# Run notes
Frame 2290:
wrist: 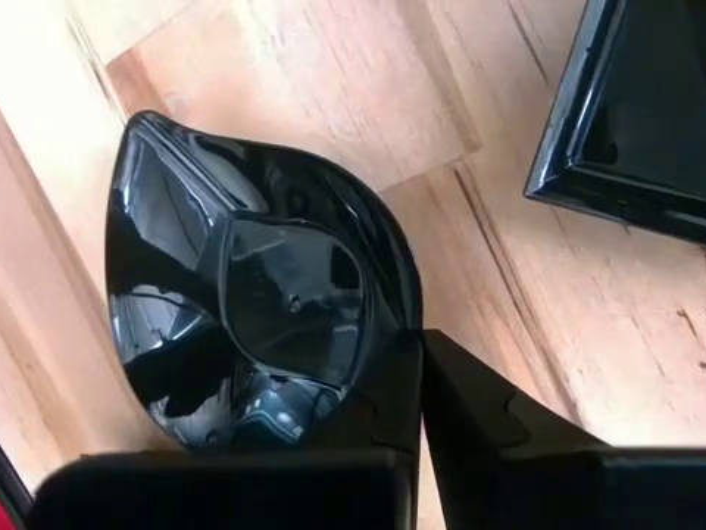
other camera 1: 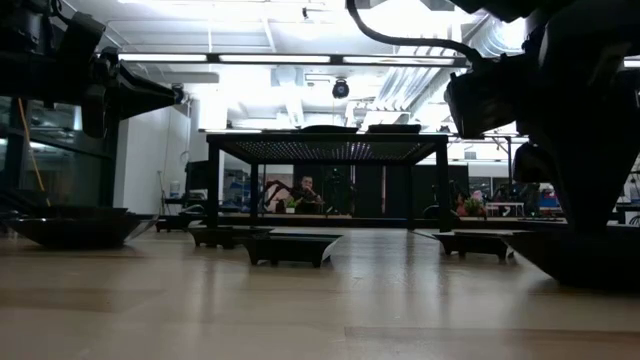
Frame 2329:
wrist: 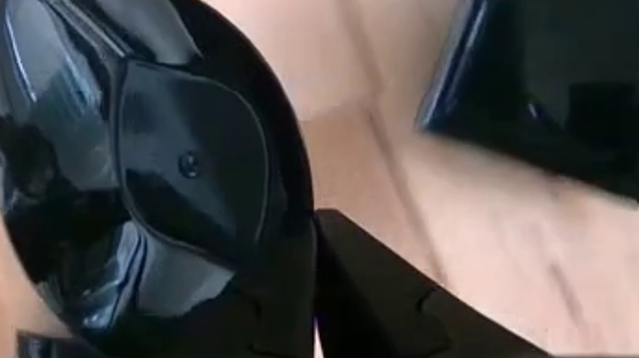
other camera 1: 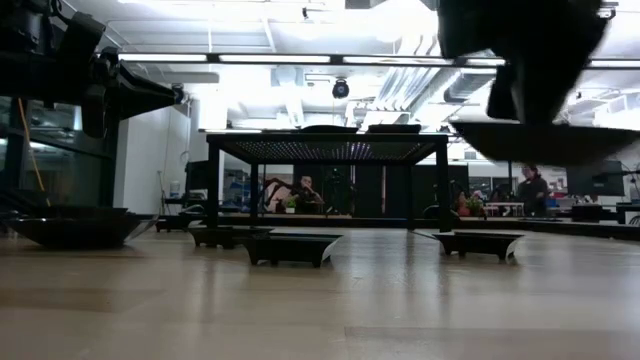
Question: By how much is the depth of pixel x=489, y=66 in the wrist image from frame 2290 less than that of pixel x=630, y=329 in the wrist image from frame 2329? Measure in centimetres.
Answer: 8.4

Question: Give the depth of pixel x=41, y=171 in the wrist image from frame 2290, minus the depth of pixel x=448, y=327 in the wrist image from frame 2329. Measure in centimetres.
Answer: 9.0

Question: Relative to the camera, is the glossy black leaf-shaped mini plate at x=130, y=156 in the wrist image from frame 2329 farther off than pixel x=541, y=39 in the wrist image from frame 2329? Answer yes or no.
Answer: No

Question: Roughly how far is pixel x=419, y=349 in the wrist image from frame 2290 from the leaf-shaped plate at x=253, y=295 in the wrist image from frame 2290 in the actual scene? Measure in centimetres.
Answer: 5.0

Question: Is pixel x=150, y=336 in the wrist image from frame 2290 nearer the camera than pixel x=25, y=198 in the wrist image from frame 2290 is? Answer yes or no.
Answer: Yes

